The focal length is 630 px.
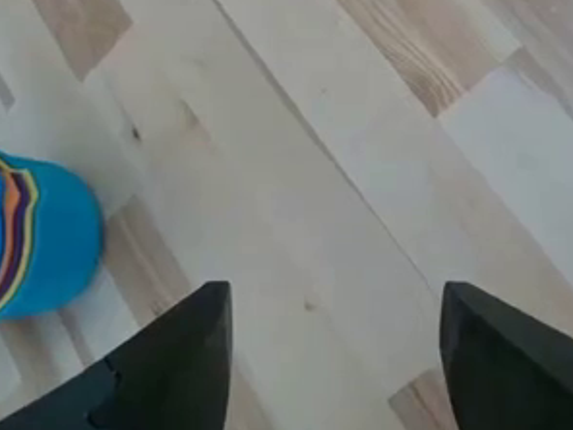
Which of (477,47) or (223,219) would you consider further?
(223,219)

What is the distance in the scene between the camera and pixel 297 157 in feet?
0.940

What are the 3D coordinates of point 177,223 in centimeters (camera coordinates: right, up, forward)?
(-5.5, -0.4, 31.3)

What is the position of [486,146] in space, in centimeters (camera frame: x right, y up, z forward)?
(8.0, 2.7, 25.0)

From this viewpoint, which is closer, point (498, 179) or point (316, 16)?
point (498, 179)

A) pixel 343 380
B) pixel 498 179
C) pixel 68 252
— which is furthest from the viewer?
pixel 68 252

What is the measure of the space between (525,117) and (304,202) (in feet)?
0.325

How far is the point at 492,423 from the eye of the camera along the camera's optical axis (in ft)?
0.280

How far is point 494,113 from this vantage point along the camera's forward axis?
0.249 m

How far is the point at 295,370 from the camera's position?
0.282 metres

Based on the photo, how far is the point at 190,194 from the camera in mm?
311

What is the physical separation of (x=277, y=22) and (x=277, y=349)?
0.498ft

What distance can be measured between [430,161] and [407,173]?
0.035 ft

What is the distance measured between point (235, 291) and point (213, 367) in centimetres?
21.1

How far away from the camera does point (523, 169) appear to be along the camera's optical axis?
0.244 m

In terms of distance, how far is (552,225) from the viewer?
0.783 ft

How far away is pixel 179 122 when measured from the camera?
1.034 feet

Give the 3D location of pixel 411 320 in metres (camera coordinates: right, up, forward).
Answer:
(0.052, -0.044, 0.261)

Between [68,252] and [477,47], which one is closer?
[477,47]

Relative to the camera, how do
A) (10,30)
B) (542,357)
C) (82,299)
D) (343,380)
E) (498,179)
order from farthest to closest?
(10,30) > (82,299) > (343,380) > (498,179) > (542,357)

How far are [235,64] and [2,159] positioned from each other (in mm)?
119

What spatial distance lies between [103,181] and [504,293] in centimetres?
21.0

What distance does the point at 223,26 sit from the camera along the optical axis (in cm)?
30.7
